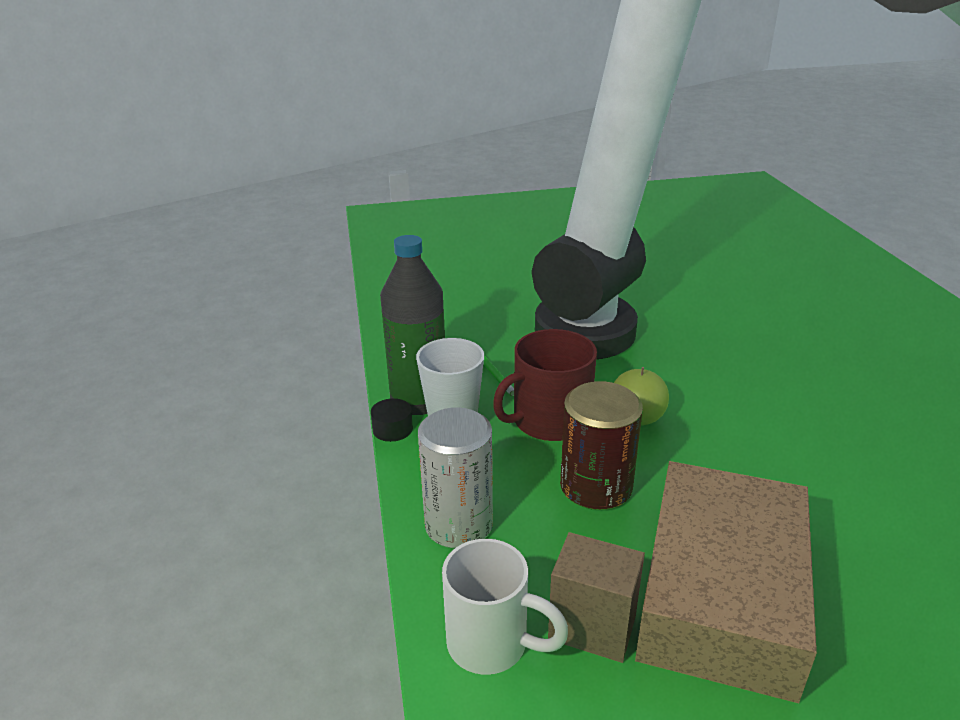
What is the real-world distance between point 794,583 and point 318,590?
113.9 cm

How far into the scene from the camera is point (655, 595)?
0.59m

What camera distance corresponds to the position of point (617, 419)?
2.305 feet

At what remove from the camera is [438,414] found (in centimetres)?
69.3

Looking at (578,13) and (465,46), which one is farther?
(578,13)

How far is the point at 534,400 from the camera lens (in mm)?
830

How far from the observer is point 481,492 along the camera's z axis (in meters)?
0.69

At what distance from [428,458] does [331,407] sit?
4.741ft

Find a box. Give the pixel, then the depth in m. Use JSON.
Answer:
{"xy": [597, 594], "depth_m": 0.582}

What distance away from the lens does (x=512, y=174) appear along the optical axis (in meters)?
3.62

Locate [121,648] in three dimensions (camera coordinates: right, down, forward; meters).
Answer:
(-0.673, 0.542, 1.432)

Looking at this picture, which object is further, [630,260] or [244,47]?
[244,47]

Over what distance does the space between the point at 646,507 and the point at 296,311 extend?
1.95 m

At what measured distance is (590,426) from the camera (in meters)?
0.70

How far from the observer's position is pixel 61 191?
3106mm

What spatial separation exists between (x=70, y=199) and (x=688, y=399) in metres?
3.03

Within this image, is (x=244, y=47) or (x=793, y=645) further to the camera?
(x=244, y=47)

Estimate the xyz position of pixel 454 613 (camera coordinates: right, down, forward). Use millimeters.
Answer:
(-19, 193, 582)
